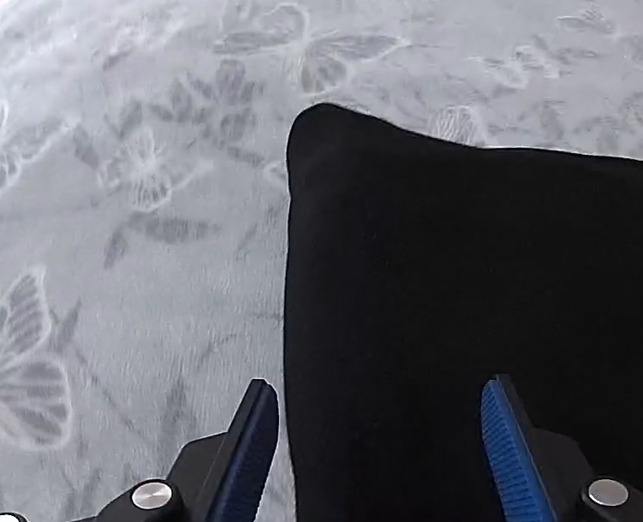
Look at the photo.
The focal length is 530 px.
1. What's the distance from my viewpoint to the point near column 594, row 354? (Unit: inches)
about 6.4 in
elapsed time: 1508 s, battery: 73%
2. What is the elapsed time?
1508 s
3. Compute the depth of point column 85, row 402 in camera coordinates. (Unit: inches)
about 8.4 in
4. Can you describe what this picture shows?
A gripper with two jaws is held over a plain black piece of fabric with a rounded corner, lying on a soft, light grey patterned cover.
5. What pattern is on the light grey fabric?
It has a print of butterflies, flowers and leaves.
